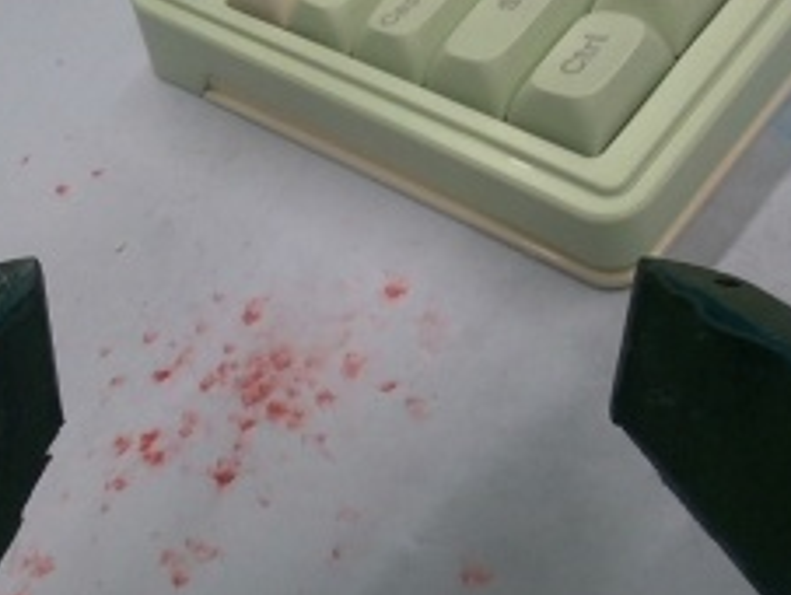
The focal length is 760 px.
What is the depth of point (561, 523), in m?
0.12
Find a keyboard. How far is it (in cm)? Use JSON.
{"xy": [547, 75], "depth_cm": 12.5}
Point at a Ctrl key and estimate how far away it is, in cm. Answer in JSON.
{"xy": [593, 82], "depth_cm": 12.1}
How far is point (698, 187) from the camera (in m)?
0.13
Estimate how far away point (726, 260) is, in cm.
12.9
